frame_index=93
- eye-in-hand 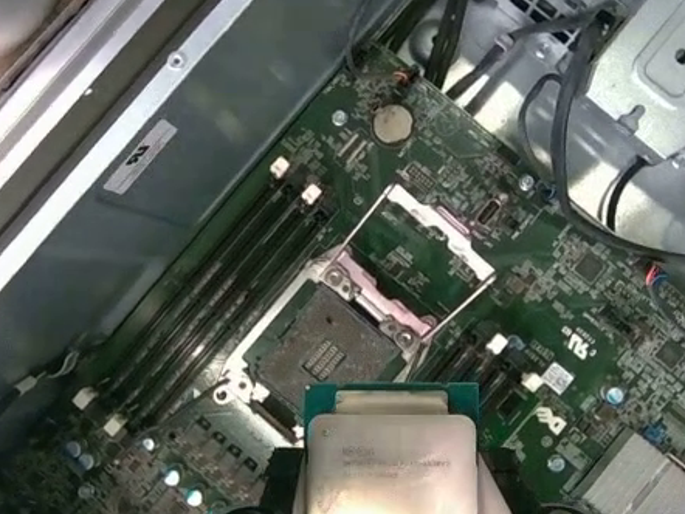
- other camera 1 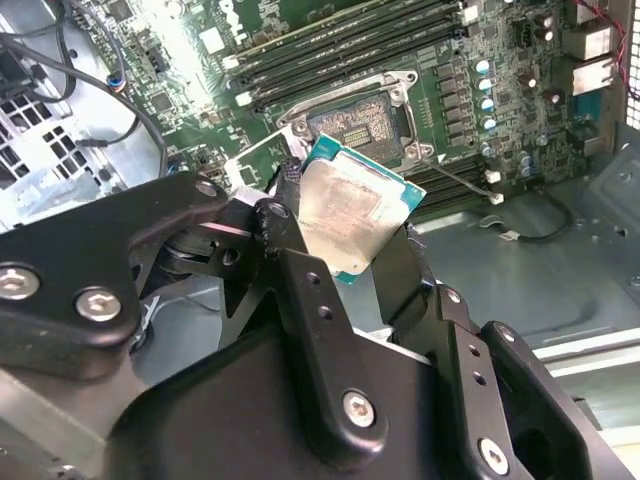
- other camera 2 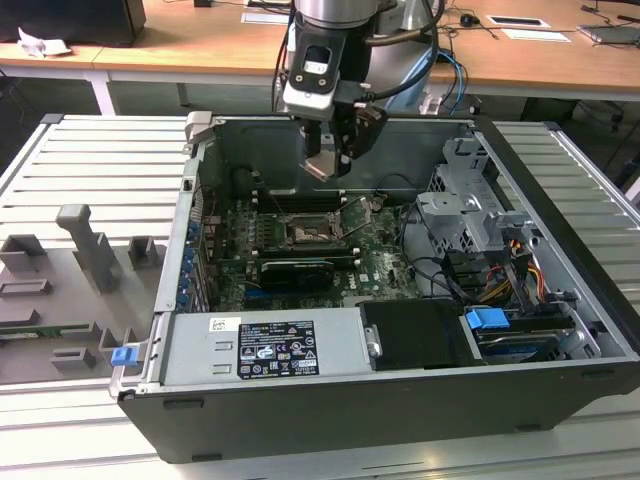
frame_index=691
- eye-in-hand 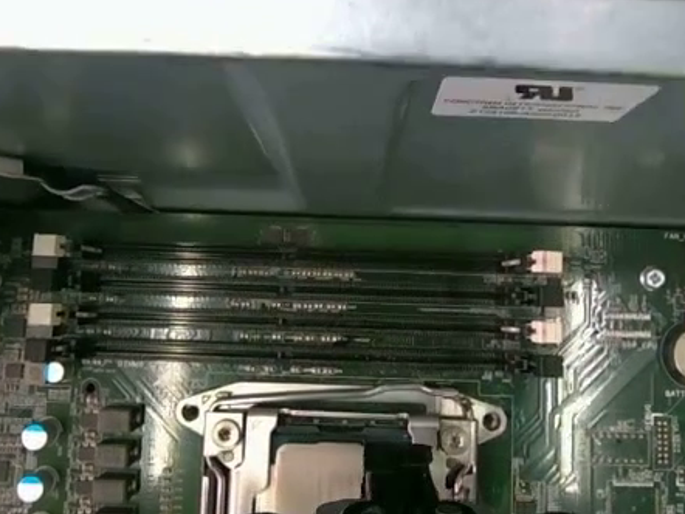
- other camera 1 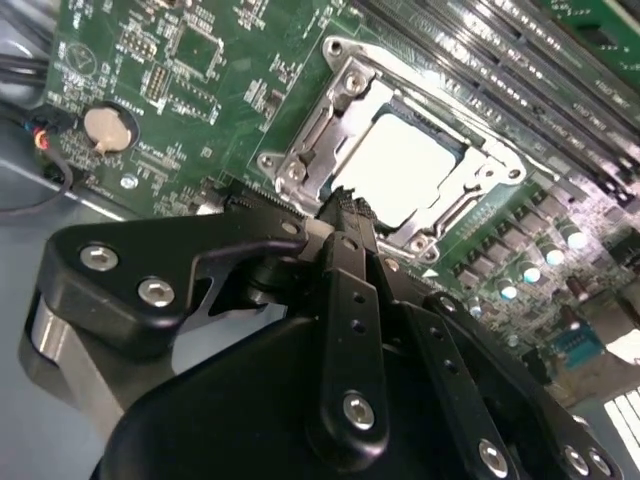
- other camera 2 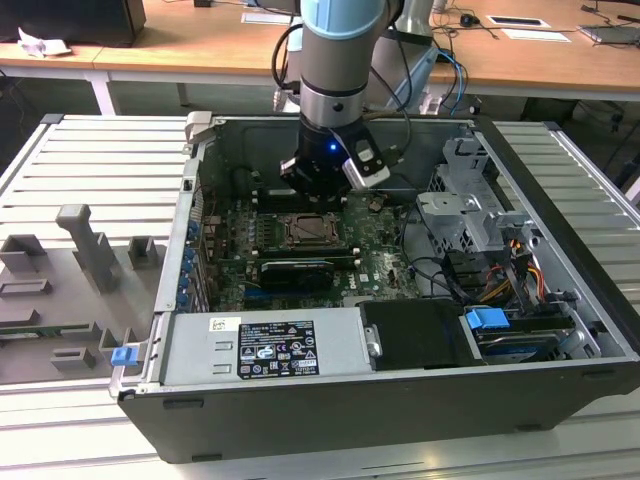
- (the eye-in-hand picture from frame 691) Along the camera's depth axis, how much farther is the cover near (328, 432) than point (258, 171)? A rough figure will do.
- 3 centimetres
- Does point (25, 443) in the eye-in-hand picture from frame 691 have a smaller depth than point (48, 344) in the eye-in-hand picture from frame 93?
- Yes
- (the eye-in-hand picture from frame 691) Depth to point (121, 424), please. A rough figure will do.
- 19 centimetres
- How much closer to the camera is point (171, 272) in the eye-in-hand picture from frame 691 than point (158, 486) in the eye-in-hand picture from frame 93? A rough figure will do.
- 12 centimetres
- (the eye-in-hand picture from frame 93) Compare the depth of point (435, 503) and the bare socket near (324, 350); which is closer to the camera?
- Point (435, 503)
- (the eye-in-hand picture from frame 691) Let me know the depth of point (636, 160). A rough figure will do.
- 12 centimetres
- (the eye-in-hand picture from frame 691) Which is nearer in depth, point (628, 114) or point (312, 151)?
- Point (628, 114)
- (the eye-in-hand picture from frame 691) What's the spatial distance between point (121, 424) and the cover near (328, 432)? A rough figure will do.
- 6 centimetres
